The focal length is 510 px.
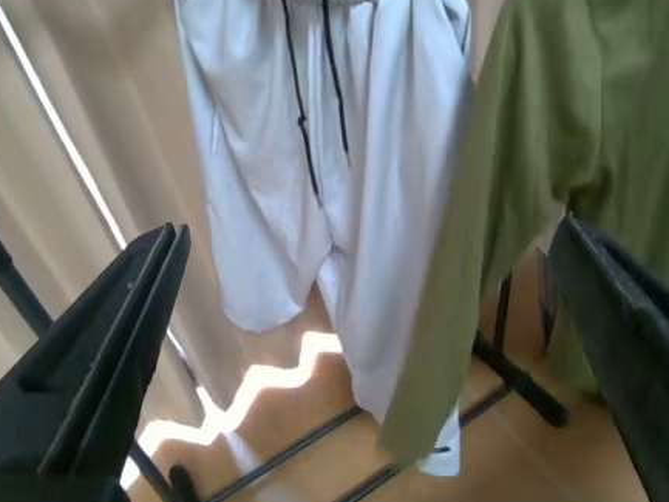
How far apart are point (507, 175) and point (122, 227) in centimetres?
60.8

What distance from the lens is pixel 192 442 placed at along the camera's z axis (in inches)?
41.52

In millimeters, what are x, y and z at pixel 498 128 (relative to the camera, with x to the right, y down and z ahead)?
(108, -81, 333)

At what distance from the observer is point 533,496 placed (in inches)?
38.58

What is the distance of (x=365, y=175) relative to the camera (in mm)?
469

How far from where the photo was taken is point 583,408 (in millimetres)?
1095

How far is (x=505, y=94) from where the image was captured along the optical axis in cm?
32.2

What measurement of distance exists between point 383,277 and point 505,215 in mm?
185

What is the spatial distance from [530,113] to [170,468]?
3.239ft

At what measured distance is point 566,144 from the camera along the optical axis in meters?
0.334

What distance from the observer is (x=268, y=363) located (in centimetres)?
111.6

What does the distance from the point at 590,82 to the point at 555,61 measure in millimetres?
28

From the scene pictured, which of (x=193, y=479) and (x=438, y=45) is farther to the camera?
(x=193, y=479)

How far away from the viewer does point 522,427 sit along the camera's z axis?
1.095 metres

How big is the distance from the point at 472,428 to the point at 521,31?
3.211 feet

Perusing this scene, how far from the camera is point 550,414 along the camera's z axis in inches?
42.96

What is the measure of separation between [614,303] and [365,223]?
0.382 meters

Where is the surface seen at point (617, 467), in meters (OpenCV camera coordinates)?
(0.568, 0.435, 0.989)

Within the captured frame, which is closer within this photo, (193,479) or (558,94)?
(558,94)

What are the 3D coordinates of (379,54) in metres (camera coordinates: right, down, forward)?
(0.036, -0.160, 0.408)
